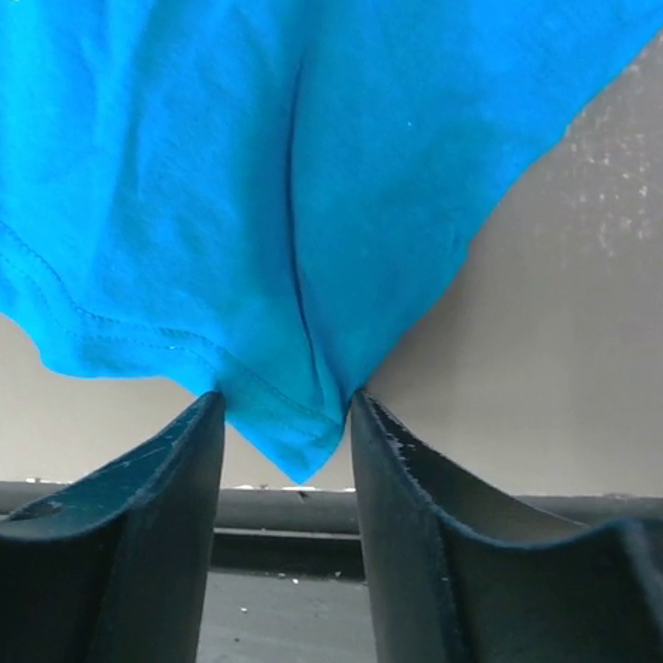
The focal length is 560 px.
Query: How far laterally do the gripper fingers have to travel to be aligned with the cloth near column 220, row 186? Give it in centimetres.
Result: Looks like 1.3 centimetres to the left.
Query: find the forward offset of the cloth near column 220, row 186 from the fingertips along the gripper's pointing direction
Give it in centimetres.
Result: About 1.5 centimetres.
